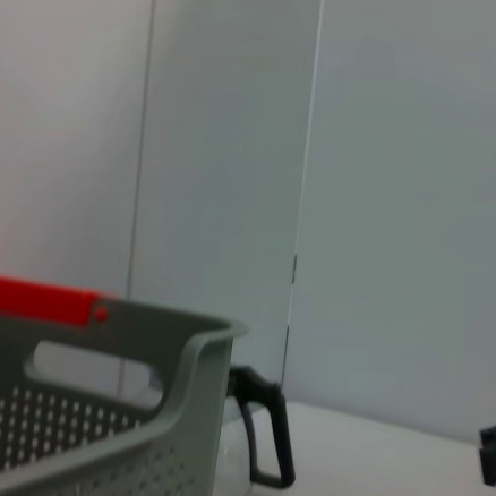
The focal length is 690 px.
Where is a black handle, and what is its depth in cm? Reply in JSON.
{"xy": [248, 386], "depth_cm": 59.7}
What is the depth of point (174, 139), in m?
0.691
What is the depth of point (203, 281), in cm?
77.0
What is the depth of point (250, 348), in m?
0.900
